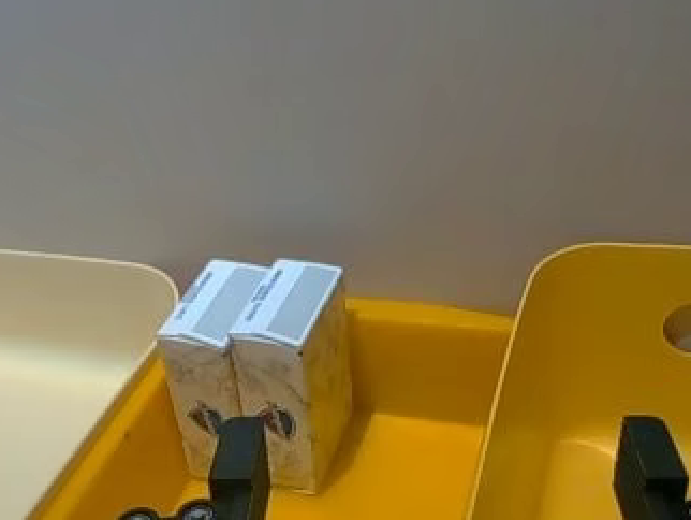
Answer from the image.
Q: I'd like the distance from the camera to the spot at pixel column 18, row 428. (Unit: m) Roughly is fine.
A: 0.50 metres
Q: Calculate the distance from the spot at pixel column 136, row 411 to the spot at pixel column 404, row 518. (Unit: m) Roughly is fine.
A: 0.14 metres
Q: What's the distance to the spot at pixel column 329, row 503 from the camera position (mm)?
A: 418 millimetres
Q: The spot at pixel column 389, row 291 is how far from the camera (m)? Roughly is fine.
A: 0.44 metres
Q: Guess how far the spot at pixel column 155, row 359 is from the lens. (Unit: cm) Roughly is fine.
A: 42 centimetres
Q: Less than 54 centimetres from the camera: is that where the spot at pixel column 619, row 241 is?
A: yes
